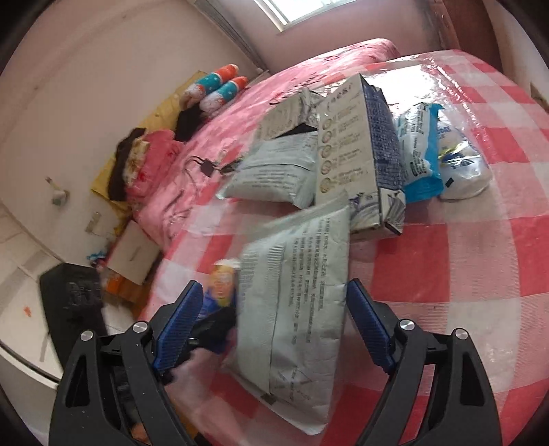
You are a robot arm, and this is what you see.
Input: How far off is pixel <404, 299> from whoever took this picture? In m, please. Answer in a sentence.
Output: The distance between the lens and pixel <404, 299> is 0.112 m.
Input: the depth at pixel <159, 68>? In m, please. Answer in a sentence.
Output: Pixel <159, 68> appears at a camera distance of 1.673 m.
Input: Which has the lower depth value, pixel <397, 303> or pixel <372, 332>? Answer in a sentence.
Output: Between pixel <397, 303> and pixel <372, 332>, the one more in the foreground is pixel <372, 332>.
Input: Pixel <321, 350> vs pixel <300, 74>: is the first one nearer the camera?
Output: Yes
Input: So is pixel <429, 179> further from the camera than 0.07 m, would you say?
Output: Yes
Input: Pixel <372, 332> to pixel <321, 350>, how far? In m, please. Answer in a sentence.
Output: The estimated distance from pixel <321, 350> to pixel <372, 332> is 0.033 m.
Input: Checking: how far is pixel <404, 299> from pixel <397, 303>? In m, please. Answer in a sentence.
Output: The direct distance between pixel <404, 299> and pixel <397, 303> works out to 0.005 m.
